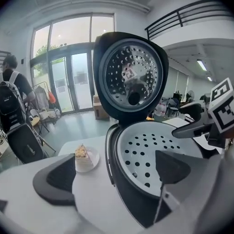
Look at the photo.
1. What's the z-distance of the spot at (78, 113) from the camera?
274.6 centimetres
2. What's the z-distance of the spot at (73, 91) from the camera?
236.1 centimetres
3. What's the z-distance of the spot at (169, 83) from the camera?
314.2 centimetres
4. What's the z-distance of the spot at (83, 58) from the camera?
196.7 centimetres
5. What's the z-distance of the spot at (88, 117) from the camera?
238.6 centimetres
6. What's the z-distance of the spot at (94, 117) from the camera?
238.9 centimetres
